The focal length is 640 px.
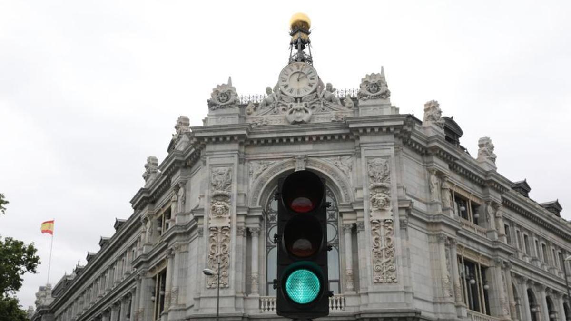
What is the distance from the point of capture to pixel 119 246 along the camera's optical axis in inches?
2359

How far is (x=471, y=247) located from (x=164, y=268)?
20155mm

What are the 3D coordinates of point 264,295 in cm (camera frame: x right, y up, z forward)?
(-110, -721, 3394)

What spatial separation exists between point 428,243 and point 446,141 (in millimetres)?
7048

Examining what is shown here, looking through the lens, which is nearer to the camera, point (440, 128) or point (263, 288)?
point (263, 288)

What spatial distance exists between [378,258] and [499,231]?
1527 cm

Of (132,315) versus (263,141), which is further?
(132,315)

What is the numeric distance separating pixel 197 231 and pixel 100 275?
110 ft

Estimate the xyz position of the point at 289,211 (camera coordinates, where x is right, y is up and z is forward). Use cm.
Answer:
(4, -52, 648)

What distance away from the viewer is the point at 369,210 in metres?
34.1

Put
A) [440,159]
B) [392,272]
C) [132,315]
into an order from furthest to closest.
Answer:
1. [132,315]
2. [440,159]
3. [392,272]

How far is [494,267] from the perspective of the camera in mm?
42625

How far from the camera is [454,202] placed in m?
41.2

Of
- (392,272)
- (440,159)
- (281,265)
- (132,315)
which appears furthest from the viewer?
(132,315)

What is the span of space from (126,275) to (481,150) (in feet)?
100

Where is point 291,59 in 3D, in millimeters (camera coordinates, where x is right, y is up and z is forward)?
(449, 7608, 48000)

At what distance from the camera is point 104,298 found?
2347 inches

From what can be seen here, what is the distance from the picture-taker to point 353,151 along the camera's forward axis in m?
35.9

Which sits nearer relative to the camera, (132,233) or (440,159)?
(440,159)

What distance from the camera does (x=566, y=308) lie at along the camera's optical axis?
53.9m

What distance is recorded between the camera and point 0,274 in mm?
35531

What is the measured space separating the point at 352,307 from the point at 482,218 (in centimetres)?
1581

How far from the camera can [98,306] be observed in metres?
62.3
